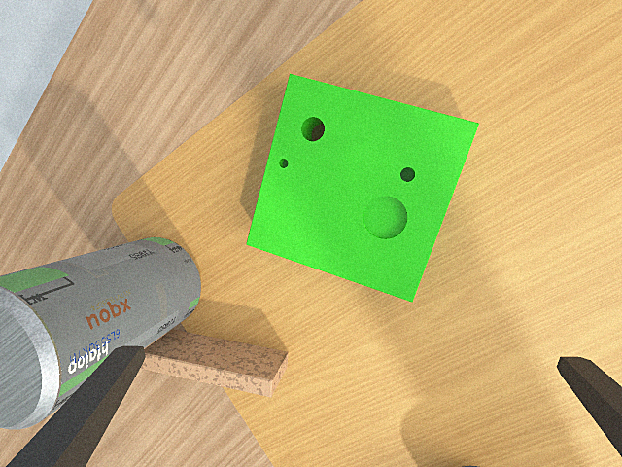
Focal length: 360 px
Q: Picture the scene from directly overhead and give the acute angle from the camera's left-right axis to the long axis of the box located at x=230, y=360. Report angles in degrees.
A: 5
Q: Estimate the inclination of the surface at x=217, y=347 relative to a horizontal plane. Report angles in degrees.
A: 90
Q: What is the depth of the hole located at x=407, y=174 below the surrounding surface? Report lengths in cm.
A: 1.1
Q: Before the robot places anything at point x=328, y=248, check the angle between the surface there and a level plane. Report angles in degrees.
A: 0
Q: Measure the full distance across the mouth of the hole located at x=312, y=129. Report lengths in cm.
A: 1.3
